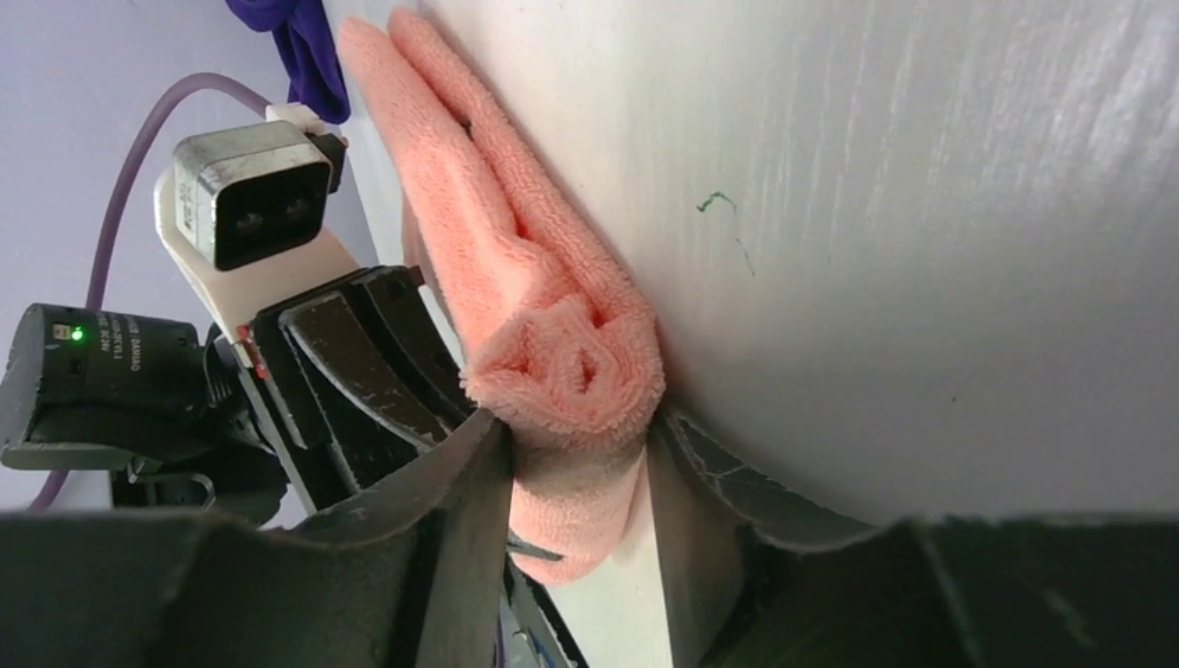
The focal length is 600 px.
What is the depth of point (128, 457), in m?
0.251
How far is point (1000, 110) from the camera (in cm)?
6.0
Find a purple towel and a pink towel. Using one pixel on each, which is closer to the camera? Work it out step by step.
Purple towel: at (309, 68), depth: about 48.2 cm
Pink towel: at (547, 305), depth: about 14.6 cm
Depths: 14.6 < 48.2
Closer: pink towel
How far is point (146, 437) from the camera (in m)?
0.245
